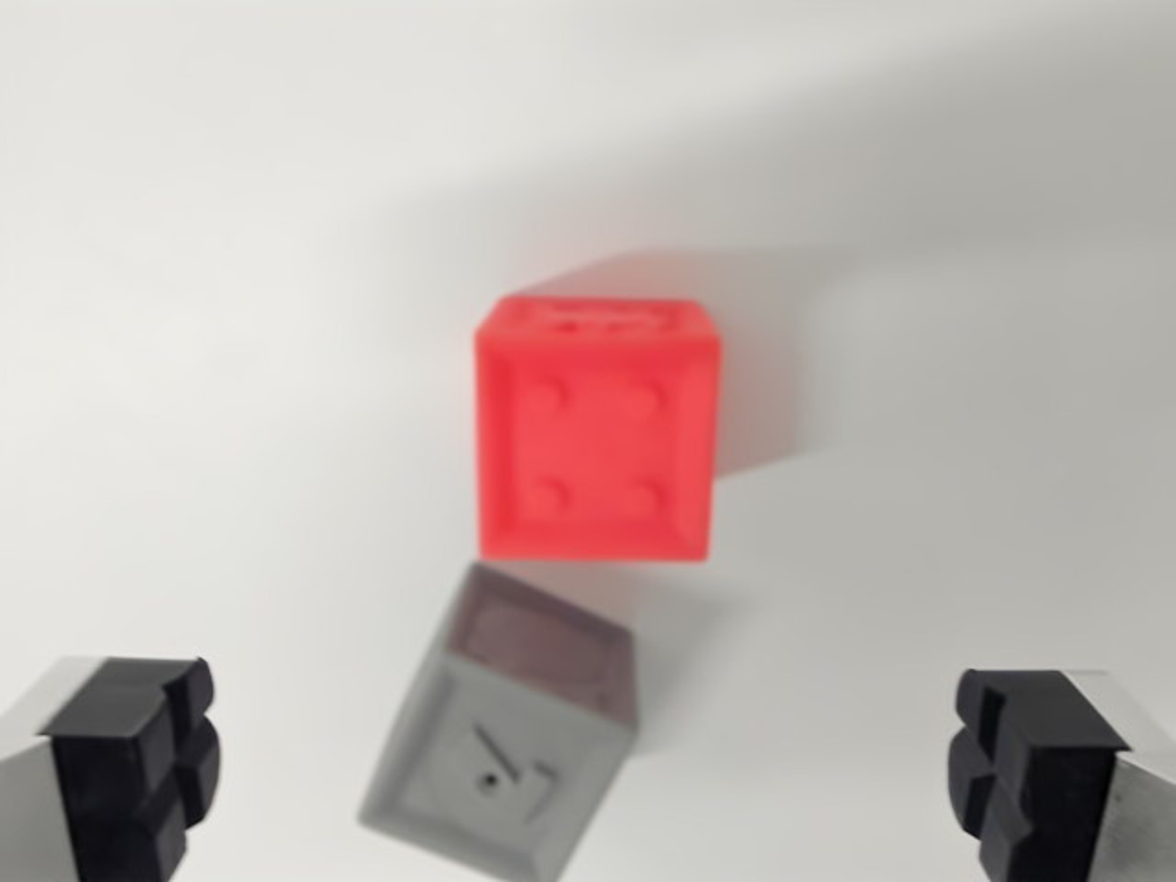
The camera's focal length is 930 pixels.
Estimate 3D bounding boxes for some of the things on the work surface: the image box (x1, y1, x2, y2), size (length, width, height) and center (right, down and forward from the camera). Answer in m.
1. red cube: [476, 296, 720, 560]; [0.055, 0.052, 0.054]; [0.003, -0.007, 0.232] m

